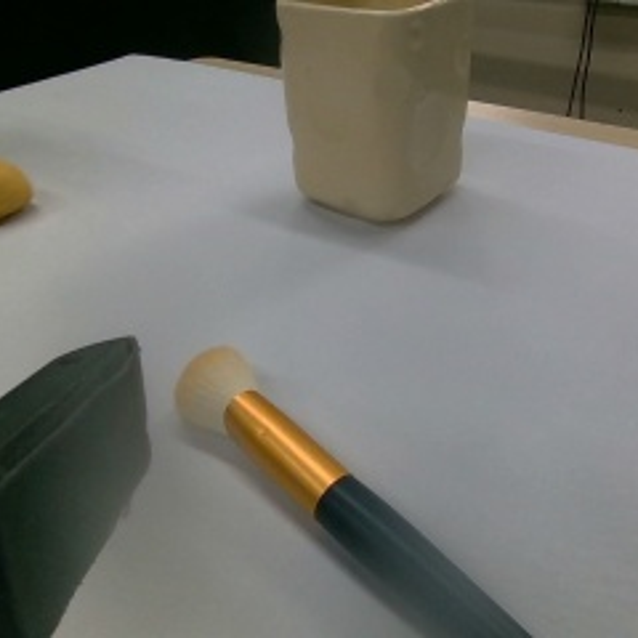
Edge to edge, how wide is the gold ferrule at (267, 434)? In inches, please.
0.6 in

